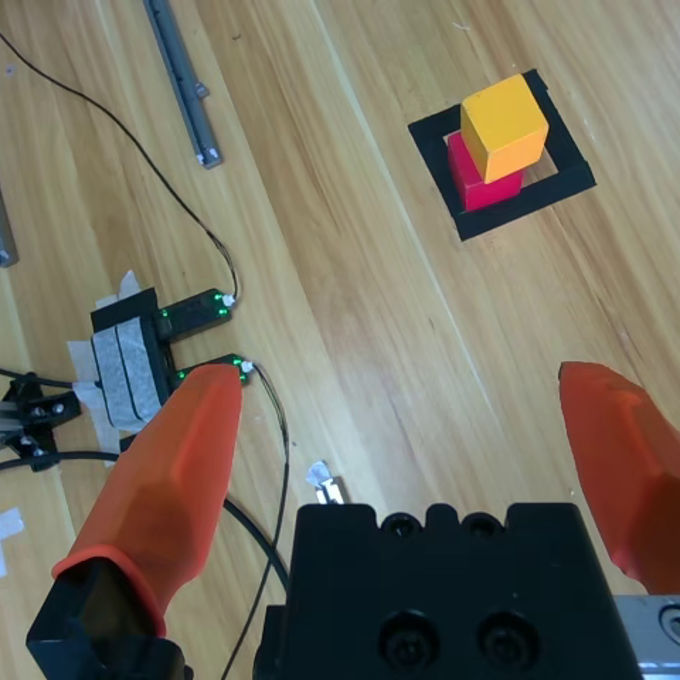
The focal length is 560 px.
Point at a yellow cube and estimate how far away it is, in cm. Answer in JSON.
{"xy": [503, 123], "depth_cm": 32.4}
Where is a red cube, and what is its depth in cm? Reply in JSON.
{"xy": [479, 194], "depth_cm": 38.0}
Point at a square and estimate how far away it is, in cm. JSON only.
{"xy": [573, 177], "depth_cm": 39.4}
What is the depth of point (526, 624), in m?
0.066
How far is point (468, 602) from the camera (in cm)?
6.9
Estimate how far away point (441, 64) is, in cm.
42.3
